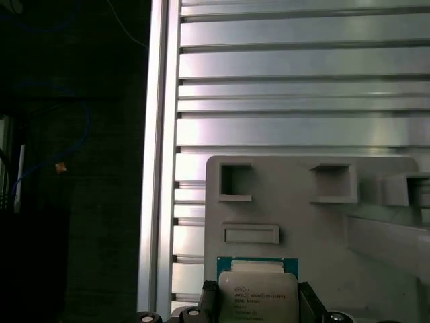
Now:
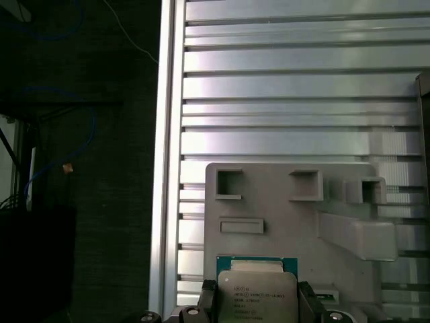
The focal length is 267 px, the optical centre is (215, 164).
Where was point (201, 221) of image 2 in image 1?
[201, 228]
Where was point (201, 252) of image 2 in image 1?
[201, 266]
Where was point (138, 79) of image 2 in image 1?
[135, 73]
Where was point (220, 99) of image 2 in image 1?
[223, 79]
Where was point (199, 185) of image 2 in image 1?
[198, 183]
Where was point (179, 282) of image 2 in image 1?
[173, 302]
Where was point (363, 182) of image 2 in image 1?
[408, 179]
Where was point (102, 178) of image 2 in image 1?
[97, 178]
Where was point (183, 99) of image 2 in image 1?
[179, 80]
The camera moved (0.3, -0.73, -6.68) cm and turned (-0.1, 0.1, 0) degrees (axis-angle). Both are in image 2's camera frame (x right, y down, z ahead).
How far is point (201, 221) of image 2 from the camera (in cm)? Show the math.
Match in image 1: (201, 228)
Lens distortion: small
Without the rotation = (201, 228) rotated by (0.1, -0.1, 0) degrees = (201, 228)
Shift in y = 228 - 221 = 7 px, too small to triangulate
Depth ~ 35.5 cm
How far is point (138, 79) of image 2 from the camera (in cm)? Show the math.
Match in image 1: (135, 73)
Lens distortion: small
Without the rotation = (135, 73) rotated by (0.1, -0.1, 0) degrees = (134, 72)
Shift in y = 72 - 79 = -7 px, too small to triangulate
Depth ~ 129.7 cm
